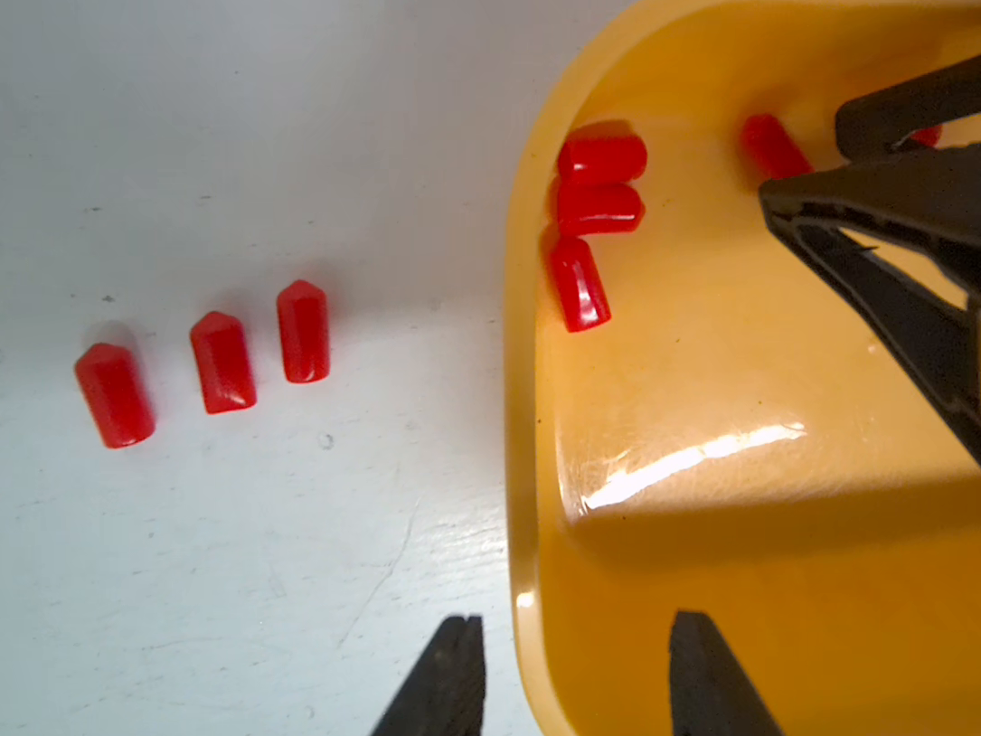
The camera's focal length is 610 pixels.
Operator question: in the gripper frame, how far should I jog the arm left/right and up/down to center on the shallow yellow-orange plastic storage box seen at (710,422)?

Right by 39 millimeters and down by 28 millimeters

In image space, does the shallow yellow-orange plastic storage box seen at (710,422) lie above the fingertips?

Yes

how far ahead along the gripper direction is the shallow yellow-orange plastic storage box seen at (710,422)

88 millimeters

